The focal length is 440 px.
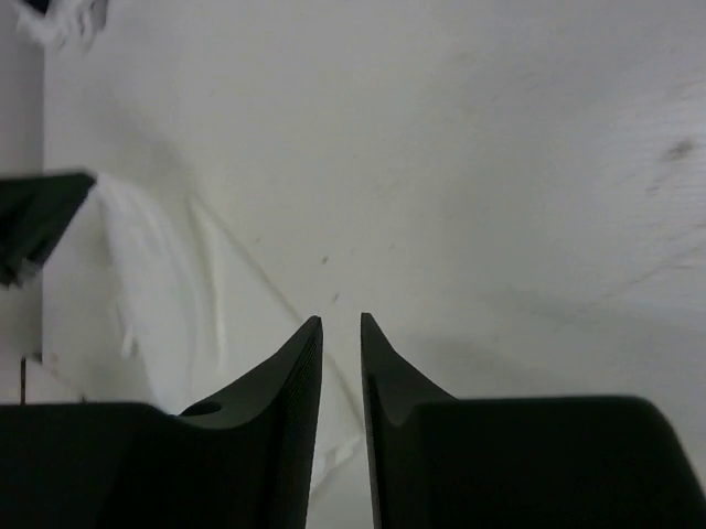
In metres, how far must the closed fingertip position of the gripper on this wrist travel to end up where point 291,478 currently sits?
0.073

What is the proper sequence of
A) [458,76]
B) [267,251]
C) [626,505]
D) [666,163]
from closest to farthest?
[626,505]
[666,163]
[458,76]
[267,251]

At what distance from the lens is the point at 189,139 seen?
38.5cm

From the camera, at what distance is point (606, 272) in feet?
0.638

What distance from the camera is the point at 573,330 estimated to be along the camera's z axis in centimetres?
20.4

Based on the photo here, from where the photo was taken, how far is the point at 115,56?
466mm

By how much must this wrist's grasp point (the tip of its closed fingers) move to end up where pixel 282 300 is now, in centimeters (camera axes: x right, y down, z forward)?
(-4.8, 0.4, 17.1)

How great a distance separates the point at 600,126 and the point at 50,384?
0.721m

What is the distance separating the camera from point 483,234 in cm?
22.8

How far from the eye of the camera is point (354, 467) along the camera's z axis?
0.941ft

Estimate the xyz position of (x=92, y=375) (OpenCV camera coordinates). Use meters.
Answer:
(-0.324, 0.132, 0.530)

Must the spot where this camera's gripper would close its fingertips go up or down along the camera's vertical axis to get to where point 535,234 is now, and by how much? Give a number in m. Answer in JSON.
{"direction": "up", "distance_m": 0.036}

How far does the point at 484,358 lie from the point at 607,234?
0.281ft

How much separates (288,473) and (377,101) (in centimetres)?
23.6

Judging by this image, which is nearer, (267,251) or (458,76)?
(458,76)

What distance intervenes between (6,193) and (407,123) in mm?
280

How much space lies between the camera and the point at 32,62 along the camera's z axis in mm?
631

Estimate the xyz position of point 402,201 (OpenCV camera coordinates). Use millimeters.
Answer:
(28, -40, 257)

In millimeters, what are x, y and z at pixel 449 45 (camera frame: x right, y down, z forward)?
(52, -122, 235)

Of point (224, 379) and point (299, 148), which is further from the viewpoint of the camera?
point (224, 379)

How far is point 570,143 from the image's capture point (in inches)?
7.93

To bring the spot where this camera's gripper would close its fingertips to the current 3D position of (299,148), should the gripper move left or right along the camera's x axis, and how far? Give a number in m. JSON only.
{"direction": "left", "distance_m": 0.034}

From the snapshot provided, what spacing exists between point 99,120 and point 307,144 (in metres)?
0.335

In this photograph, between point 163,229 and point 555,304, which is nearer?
point 555,304

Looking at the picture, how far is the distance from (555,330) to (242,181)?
0.250m

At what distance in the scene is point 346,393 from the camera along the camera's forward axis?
28.8 centimetres

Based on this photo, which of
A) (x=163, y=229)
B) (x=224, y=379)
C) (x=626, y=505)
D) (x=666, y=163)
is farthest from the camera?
(x=163, y=229)
